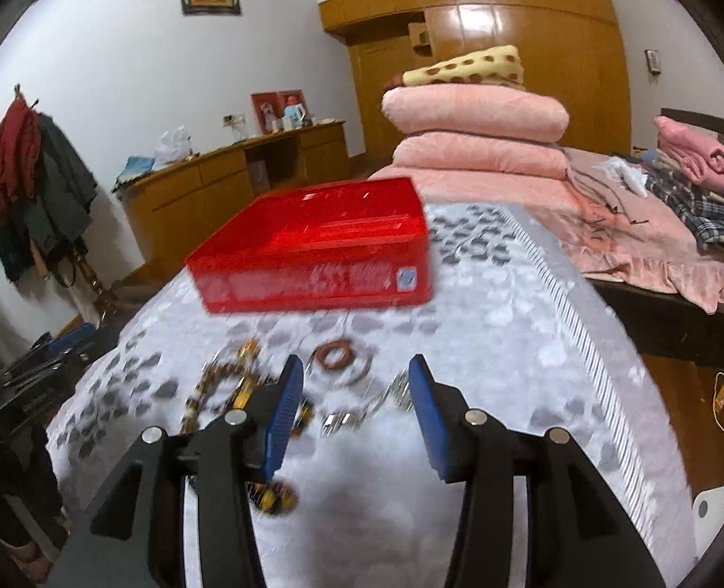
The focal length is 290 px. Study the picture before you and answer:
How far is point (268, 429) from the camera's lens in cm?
7.2

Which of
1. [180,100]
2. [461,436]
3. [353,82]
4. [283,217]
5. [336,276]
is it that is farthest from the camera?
[353,82]

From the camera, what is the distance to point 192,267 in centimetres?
26.0

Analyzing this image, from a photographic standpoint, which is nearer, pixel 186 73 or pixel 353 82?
pixel 186 73

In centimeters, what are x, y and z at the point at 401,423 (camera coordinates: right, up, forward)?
(2.4, -8.0, 16.6)

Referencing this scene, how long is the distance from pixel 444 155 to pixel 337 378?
0.902 metres

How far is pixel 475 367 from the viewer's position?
19.2 cm

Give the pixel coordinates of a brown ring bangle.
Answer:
(335,354)

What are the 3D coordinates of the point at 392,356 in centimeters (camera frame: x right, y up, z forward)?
(2.3, -4.7, 21.4)

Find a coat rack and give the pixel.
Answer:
[34,190]

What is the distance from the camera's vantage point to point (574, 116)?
2.026 meters

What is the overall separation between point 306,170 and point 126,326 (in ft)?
7.394

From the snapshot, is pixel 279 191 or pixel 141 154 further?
pixel 279 191

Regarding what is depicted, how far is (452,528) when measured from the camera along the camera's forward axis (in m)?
0.104

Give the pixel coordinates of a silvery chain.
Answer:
(379,403)

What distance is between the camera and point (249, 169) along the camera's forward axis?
180.6 centimetres

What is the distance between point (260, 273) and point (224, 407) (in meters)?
0.123

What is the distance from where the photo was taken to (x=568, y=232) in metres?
0.635

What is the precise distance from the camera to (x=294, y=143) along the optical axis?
2124 millimetres

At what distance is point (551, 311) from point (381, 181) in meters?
0.300
